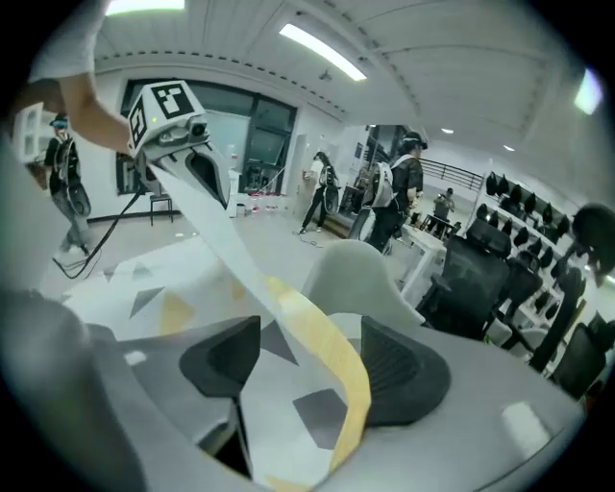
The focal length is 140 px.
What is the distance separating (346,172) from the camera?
12.972 feet

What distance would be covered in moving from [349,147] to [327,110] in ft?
4.038

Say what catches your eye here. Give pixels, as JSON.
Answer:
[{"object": "tablecloth", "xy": [287, 405]}]

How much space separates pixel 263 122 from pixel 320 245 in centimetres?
291.5

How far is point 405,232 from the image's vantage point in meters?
1.233

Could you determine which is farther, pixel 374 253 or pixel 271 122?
pixel 271 122

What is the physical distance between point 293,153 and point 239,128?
1269mm

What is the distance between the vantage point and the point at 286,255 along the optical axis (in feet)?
6.211

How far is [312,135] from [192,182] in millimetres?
3225

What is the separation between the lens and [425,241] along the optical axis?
102.8cm

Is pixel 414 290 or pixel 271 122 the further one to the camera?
pixel 271 122

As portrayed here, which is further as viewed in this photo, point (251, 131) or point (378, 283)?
point (251, 131)

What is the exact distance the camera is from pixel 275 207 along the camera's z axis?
121.64 inches

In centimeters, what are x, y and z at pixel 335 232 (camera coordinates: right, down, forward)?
(59.5, -28.7, 306.3)

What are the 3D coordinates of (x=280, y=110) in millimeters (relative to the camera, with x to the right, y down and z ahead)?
(-628, -3038, 2559)

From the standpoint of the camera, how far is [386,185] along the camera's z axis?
109.1cm

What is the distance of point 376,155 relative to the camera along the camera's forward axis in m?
4.646

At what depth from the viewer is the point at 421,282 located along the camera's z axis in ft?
7.009
